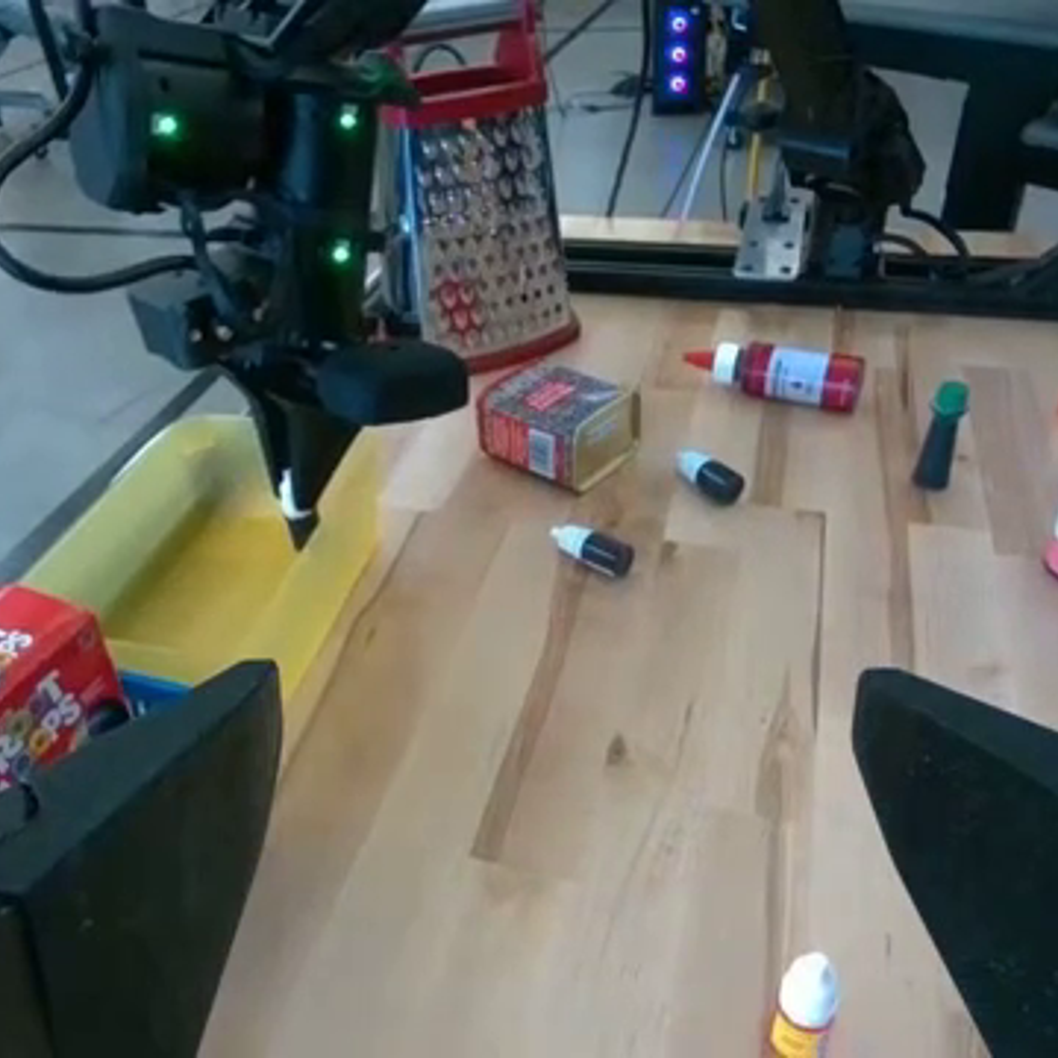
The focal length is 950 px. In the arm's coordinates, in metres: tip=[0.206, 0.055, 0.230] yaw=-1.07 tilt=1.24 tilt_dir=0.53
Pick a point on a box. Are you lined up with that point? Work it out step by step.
Box: pixel (1, 695)
Where the gripper would land if lowered straight down: below the image
Gap right in the image ≈ -0.178 m
Gap up in the image ≈ 0.131 m
Image right, in the arm's axes = (cos(yaw), sin(yaw)) = (cos(-1.07), sin(-1.07)) = (0.480, -0.877)
Image up, in the arm's axes = (-sin(yaw), cos(yaw)) = (0.877, 0.480)
Move = gap right × image right + gap up × image up = -0.178 × (0.480, -0.877) + 0.131 × (0.877, 0.480) = (0.029, 0.219) m
Target = tip + move = (0.206, 0.055) + (0.029, 0.219) = (0.235, 0.274) m
Distance to move = √(0.029² + 0.219²) = 0.221 m
Lined up (within 0.02 m)? 0.221 ≥ 0.02, so no
